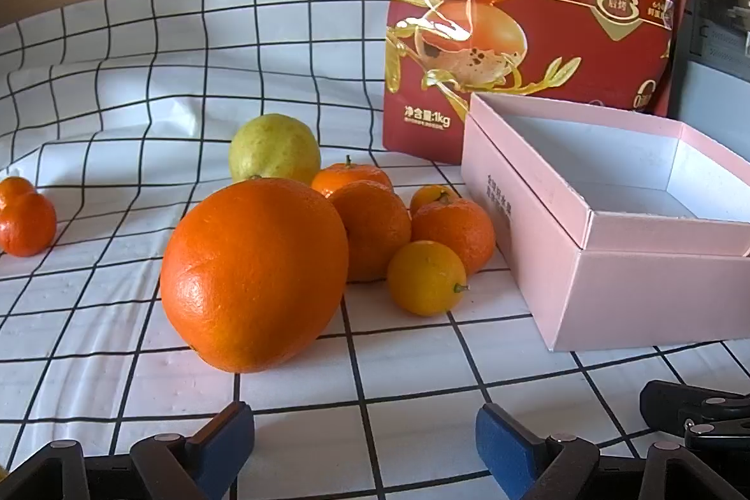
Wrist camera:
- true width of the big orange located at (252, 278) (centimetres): 7.4
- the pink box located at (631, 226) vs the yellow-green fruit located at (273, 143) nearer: pink box
